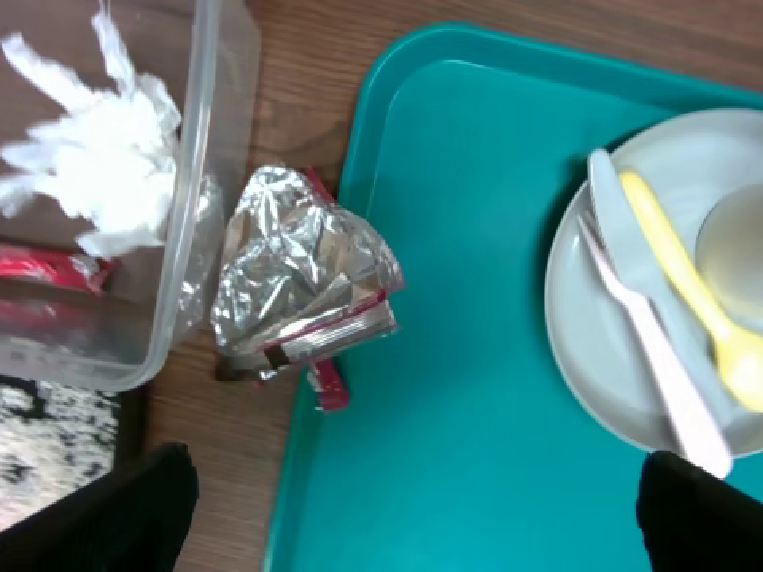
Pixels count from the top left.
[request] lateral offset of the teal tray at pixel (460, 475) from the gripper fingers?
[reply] Just about 2.5 cm right.
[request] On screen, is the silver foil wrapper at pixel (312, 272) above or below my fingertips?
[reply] In the camera image, the silver foil wrapper at pixel (312, 272) is above the fingertips.
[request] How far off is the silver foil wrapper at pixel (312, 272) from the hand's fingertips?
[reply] That's about 17.2 cm.
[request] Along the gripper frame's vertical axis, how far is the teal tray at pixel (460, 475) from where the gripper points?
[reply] In the gripper frame, the vertical correction needed to align with the teal tray at pixel (460, 475) is 16.0 cm down.
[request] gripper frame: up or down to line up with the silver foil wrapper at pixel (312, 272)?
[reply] In gripper coordinates, the vertical direction toward the silver foil wrapper at pixel (312, 272) is down.
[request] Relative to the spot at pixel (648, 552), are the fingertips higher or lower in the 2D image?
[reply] In the 2D image, the fingertips appear higher than the spot at pixel (648, 552).
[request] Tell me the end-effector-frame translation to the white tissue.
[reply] Should be 14.9 cm left, 2.1 cm up and 16.7 cm forward.
